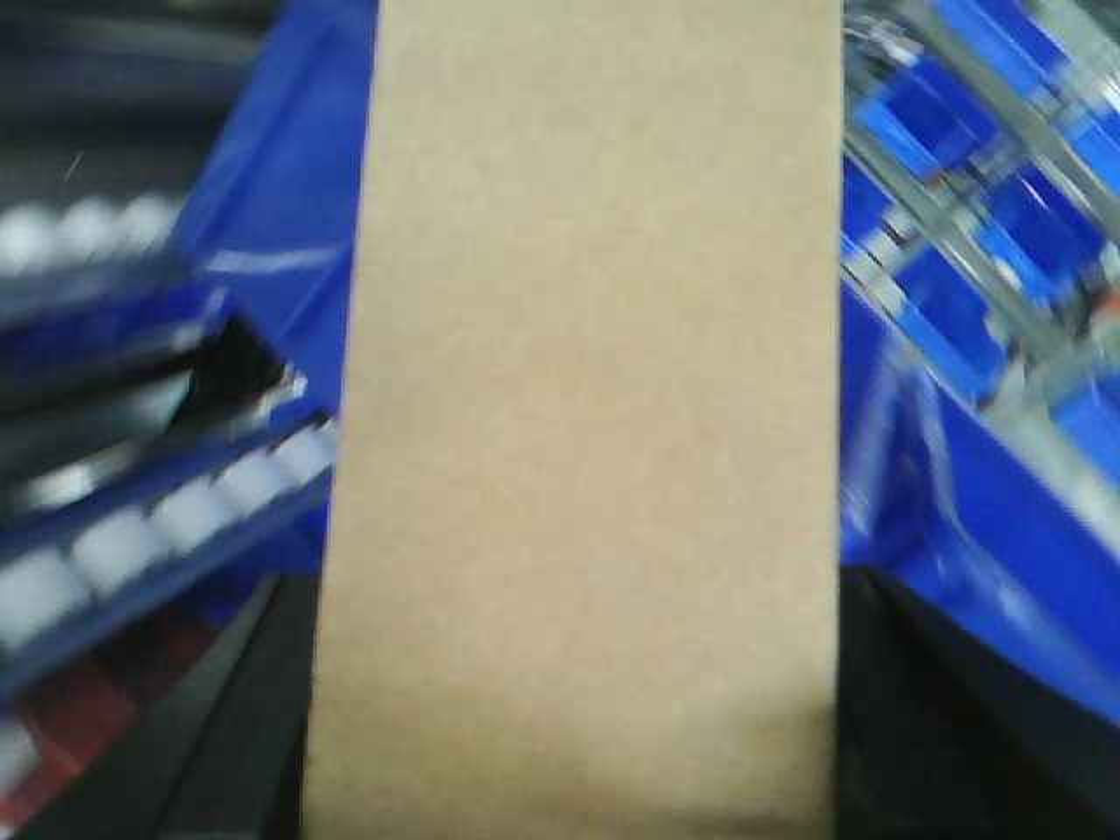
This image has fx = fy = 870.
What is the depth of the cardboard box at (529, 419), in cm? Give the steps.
Real size: about 5.4 cm
Opposite edges: (343, 418), (837, 421)
Size in the image = sqrt((837 - 343)^2 + (421 - 418)^2) = 494 px
Distance from the camera = focal length * real size / size in the image = 870 * 5.4 / 494 = 9.5 cm
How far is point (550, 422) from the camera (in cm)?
9.3
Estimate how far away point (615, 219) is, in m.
0.09
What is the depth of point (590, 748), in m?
0.09
